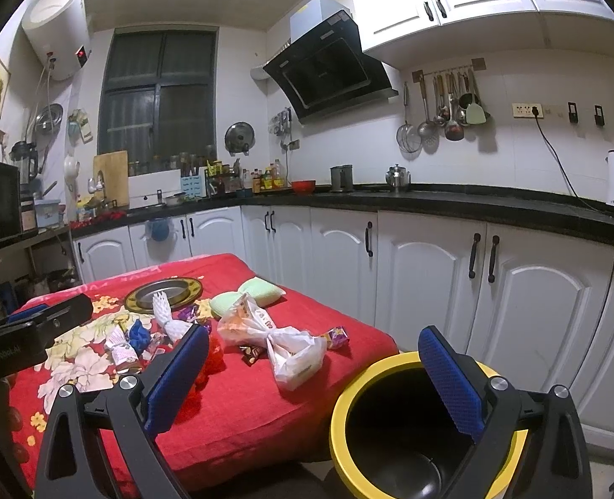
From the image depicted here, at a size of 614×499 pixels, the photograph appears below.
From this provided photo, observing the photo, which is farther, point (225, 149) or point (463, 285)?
point (225, 149)

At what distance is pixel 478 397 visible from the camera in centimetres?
5.8

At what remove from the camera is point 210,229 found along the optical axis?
173.1 cm

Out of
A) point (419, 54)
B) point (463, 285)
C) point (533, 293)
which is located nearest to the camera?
point (533, 293)

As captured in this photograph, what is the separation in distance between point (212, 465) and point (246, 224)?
1.722 metres

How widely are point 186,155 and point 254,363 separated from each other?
225.6 centimetres

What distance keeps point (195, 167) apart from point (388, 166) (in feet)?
5.434

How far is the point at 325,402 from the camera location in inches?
10.91

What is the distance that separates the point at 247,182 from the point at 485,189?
6.426 feet

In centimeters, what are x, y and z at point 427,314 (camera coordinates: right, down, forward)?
(39.5, 21.3, 76.8)

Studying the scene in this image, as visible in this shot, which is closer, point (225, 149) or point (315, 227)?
point (315, 227)

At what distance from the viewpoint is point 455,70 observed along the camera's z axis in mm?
901

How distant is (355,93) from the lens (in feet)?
4.432

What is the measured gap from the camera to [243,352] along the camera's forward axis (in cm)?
32.6

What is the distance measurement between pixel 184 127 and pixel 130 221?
1155mm

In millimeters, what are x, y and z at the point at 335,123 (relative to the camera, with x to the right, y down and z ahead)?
(197, -898, 1680)

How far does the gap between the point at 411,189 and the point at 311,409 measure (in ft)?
4.246

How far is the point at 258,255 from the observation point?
1.744 metres

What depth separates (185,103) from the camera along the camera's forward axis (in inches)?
78.67

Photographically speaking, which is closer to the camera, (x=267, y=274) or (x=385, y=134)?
(x=385, y=134)

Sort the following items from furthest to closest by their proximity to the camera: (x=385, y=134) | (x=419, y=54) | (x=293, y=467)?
(x=385, y=134) → (x=419, y=54) → (x=293, y=467)

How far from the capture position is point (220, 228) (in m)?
1.770

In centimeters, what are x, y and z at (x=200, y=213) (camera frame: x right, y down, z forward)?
(-74.1, -25.5, 168.0)
